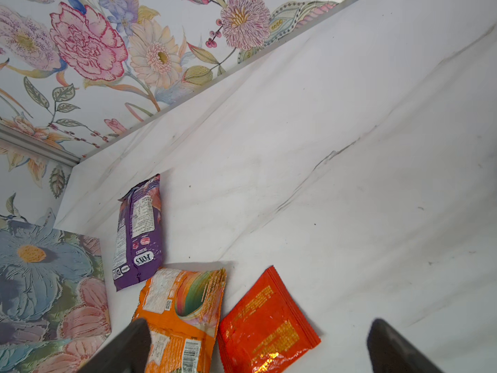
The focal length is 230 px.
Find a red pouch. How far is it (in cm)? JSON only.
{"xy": [264, 334], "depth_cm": 23.3}
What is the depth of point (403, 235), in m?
0.210
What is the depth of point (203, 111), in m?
0.447
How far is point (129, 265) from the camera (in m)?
0.385
